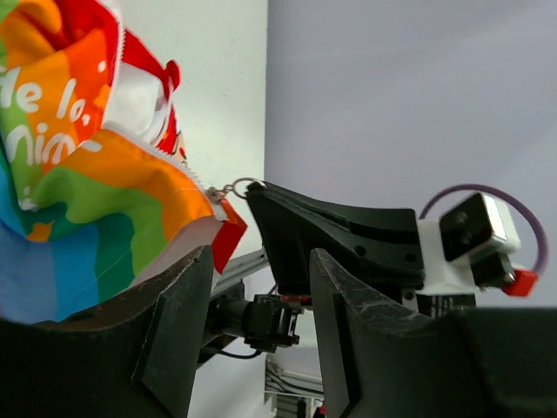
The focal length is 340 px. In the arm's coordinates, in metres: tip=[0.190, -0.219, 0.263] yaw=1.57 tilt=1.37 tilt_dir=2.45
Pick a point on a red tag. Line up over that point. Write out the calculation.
Red tag: at (228, 234)
Spot straight below the gripper: left of the picture
Offset right in the picture ≈ 0.062 m
Offset up in the picture ≈ 0.000 m
Picture right, in the arm's axes = (cos(yaw), sin(yaw)) = (cos(1.57), sin(1.57)) = (0.001, 1.000)
Picture up, in the arm's axes = (-sin(yaw), cos(yaw)) = (-1.000, 0.001)
Move = offset right · picture right + offset up · picture up = 0.062 · (0.001, 1.000) + 0.000 · (-1.000, 0.001) = (0.000, 0.062) m
Target = tip + move = (0.190, -0.219) + (0.000, 0.062) = (0.190, -0.157) m
Length of the move = √(0.000² + 0.062²) = 0.062 m
Lined up before moving (within 0.02 m)? 0.062 ≥ 0.02, so no
